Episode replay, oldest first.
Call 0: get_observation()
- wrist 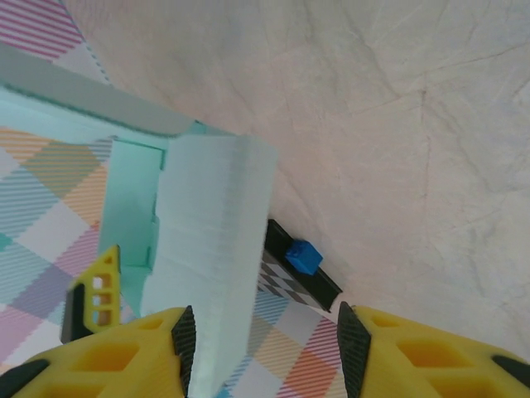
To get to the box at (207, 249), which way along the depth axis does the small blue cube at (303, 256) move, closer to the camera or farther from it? closer
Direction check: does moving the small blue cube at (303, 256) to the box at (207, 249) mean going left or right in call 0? left
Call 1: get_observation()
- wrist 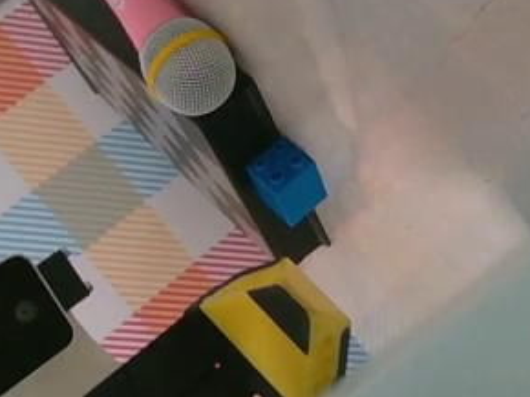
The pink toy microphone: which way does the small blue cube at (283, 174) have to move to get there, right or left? left
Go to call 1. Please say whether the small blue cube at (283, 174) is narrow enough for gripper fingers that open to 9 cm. yes
